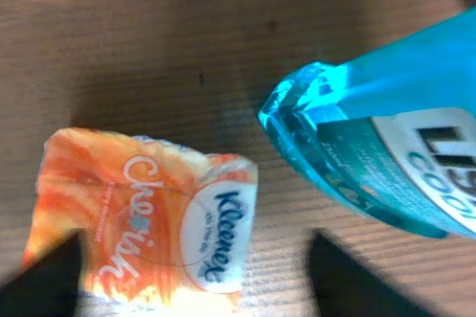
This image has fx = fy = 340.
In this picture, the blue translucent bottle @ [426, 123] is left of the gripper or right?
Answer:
Should be right.
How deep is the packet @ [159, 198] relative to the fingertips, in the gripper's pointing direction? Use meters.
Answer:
Approximately 0.016 m.
